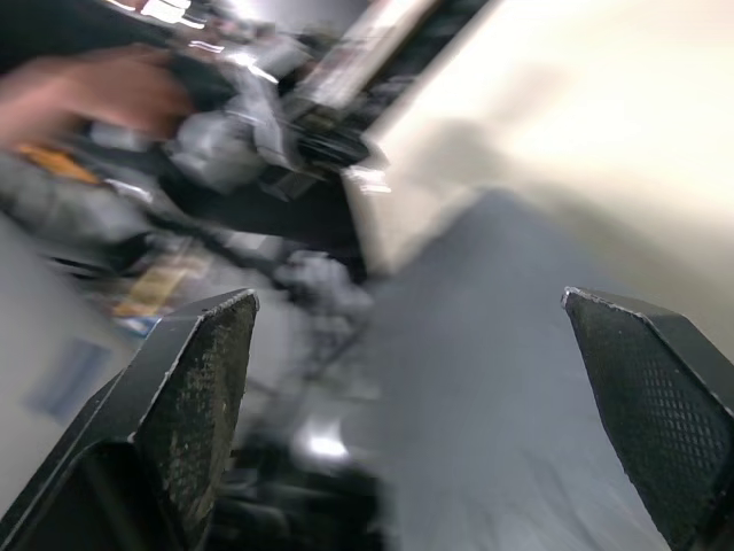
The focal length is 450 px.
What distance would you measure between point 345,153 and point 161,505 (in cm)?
32.2

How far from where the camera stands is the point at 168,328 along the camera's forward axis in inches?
2.76

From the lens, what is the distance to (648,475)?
0.071 m

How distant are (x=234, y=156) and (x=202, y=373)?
0.352 meters

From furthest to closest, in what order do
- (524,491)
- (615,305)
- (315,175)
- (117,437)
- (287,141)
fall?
(315,175) > (287,141) > (524,491) > (615,305) > (117,437)

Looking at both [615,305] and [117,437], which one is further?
[615,305]

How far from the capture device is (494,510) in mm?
171

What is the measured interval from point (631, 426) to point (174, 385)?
0.241 ft

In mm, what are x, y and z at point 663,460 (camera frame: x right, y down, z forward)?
(45, 27, 67)

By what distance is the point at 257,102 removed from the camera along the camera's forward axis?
34.3cm

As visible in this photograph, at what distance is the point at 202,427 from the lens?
0.068 m

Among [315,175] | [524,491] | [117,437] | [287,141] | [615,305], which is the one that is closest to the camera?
[117,437]

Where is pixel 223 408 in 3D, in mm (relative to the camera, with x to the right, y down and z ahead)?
(-25, 22, 76)

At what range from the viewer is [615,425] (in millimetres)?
81

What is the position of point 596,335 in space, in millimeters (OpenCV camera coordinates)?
(45, 11, 88)

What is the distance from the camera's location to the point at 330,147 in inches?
13.93

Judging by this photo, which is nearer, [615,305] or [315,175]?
[615,305]

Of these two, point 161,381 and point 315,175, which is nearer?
point 161,381

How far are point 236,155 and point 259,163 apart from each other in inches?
0.81

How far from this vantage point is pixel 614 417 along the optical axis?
0.082 m

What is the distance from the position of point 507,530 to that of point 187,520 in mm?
139

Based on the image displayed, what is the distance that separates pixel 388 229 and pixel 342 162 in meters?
0.106

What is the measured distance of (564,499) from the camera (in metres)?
0.147
